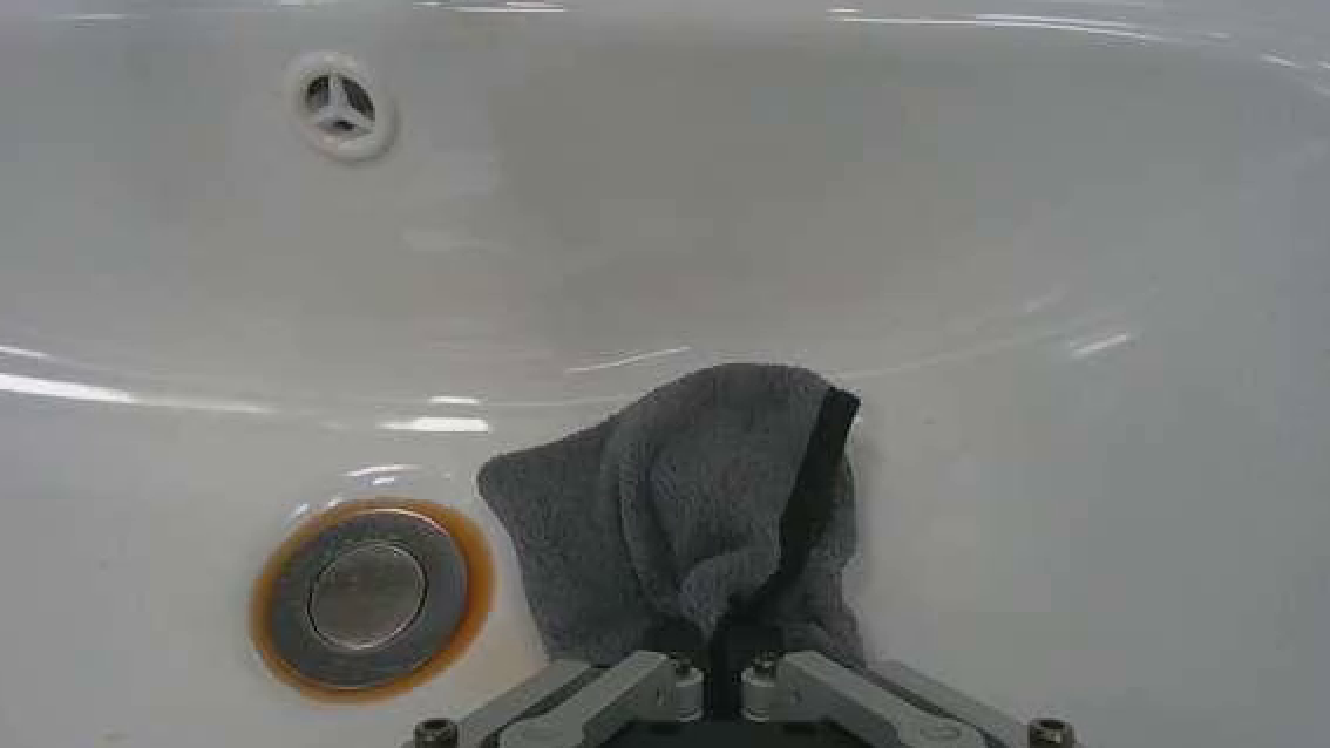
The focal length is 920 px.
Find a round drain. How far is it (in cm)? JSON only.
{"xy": [364, 601], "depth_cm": 25.9}
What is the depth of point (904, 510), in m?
0.241
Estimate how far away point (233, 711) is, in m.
0.242
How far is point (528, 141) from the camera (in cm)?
23.6
